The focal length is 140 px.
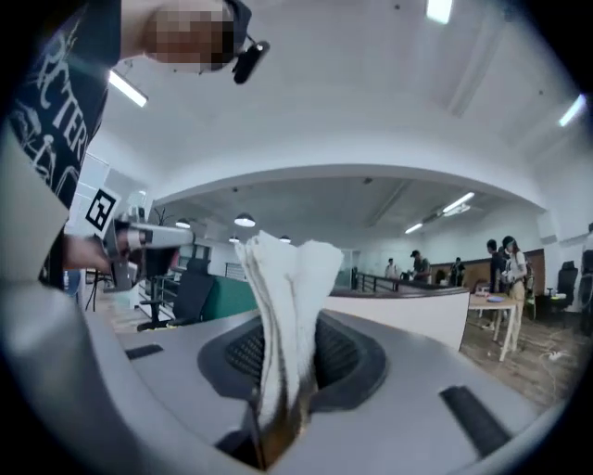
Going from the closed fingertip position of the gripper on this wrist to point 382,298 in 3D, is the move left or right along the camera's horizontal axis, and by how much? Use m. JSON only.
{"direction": "right", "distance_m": 0.624}

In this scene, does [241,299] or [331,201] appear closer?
[241,299]

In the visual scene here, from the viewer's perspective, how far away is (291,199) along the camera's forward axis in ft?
11.995

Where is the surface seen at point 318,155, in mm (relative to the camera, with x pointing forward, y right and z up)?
(1248, 207, 788)

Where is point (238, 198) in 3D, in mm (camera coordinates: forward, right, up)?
(3533, -1572, 1022)

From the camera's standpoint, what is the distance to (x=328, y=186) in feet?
10.166

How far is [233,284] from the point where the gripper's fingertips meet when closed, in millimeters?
1336

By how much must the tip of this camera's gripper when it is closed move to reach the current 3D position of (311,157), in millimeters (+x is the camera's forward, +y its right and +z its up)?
(1150, 151, 823)

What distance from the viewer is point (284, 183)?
9.982 feet

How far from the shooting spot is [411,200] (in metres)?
3.102

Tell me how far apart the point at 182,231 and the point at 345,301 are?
1.027m

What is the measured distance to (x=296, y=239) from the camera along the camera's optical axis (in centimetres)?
519.2

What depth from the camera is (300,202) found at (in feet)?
12.310

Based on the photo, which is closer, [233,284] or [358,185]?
[233,284]

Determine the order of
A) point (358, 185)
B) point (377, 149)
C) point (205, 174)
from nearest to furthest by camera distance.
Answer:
point (377, 149)
point (205, 174)
point (358, 185)

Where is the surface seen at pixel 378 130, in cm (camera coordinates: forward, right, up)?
(118.7, 89.2, 115.8)

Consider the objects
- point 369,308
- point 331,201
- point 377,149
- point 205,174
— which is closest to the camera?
point 369,308

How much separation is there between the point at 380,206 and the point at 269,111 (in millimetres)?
3593

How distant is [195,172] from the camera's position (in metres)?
1.614

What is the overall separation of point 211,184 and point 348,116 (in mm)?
1855

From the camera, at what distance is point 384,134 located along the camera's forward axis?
1157 millimetres

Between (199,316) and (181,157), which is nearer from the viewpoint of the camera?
(199,316)

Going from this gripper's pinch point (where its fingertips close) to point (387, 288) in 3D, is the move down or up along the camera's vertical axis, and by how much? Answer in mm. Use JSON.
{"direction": "down", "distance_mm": 1049}

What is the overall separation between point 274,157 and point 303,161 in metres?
0.326

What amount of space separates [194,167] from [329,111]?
6.567 ft

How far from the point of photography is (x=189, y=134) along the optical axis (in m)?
1.876

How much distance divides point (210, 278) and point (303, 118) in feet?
6.824
